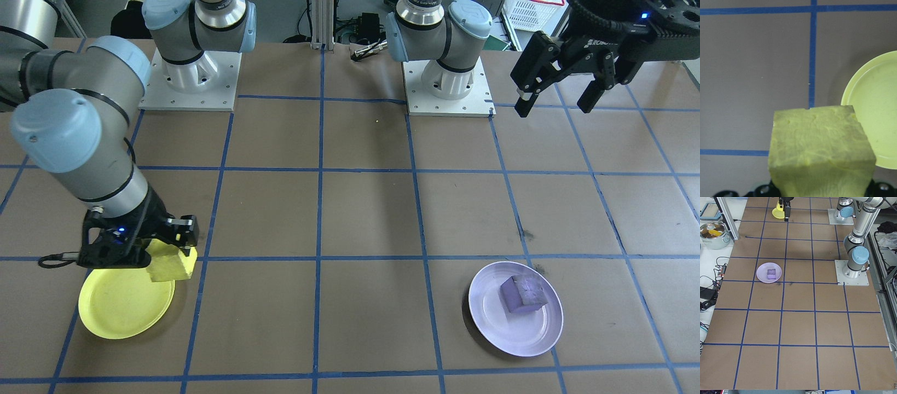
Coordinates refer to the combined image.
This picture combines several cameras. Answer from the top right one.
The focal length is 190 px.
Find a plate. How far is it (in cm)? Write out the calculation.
Location: (895, 111)
Edges: (887, 52), (887, 168)
Apparent span = 168 - 52 = 116 px
Real span ≈ 18.2 cm
Depth = focal length * real span / apparent span = 190 * 18.2 / 116 = 29.8 cm
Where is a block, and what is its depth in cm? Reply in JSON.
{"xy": [821, 149], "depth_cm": 10.9}
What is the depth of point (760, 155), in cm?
33.3
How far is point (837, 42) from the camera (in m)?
0.305
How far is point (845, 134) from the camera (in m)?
0.120
